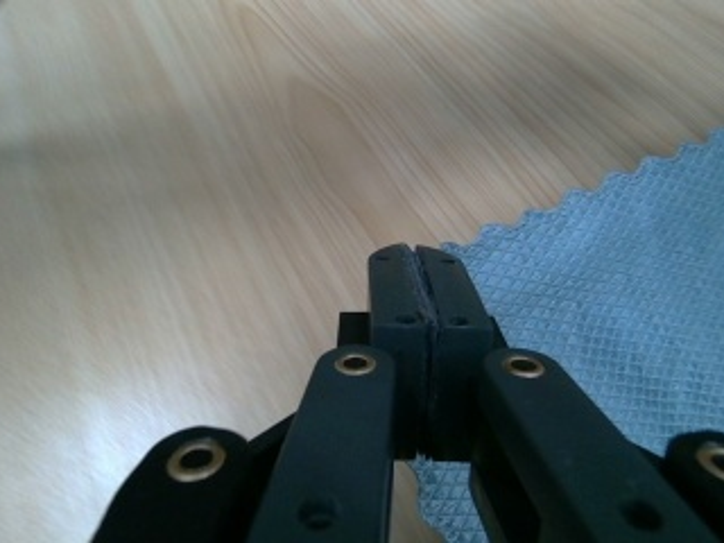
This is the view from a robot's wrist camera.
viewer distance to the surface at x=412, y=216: 0.174 m
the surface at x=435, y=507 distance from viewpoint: 0.105 m
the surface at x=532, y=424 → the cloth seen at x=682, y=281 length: 0.134 m
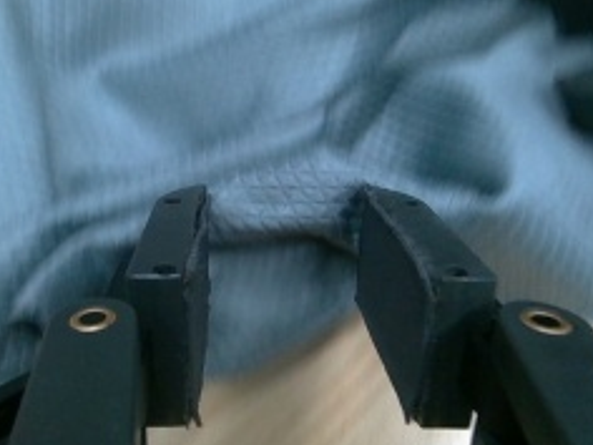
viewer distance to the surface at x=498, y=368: 0.069 m
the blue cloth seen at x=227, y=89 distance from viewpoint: 0.140 m
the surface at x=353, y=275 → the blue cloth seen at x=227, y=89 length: 0.062 m
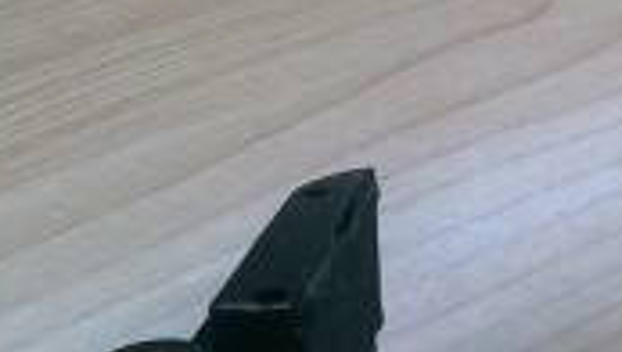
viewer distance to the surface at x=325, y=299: 0.074 m
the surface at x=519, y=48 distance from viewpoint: 0.161 m
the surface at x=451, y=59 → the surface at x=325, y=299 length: 0.097 m
